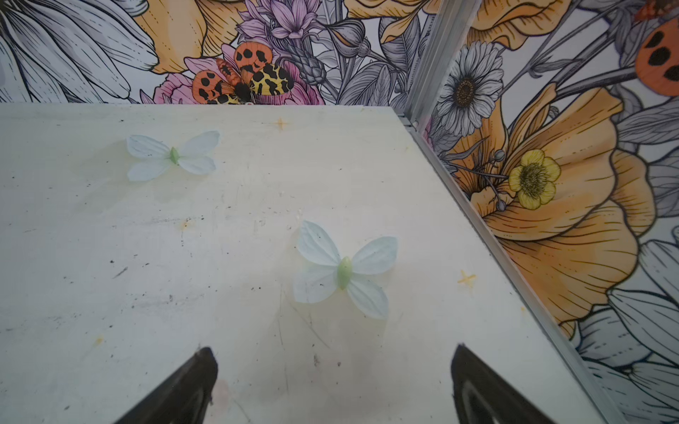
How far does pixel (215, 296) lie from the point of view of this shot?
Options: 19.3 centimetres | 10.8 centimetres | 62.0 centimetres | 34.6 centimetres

19.3 centimetres

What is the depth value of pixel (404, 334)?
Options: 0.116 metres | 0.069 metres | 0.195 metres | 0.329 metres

0.195 metres

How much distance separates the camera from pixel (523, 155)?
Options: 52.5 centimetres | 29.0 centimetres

29.0 centimetres

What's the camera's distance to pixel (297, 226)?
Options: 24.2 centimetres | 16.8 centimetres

24.2 centimetres

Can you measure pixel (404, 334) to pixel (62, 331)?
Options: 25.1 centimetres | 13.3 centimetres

25.1 centimetres

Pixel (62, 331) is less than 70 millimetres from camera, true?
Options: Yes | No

No

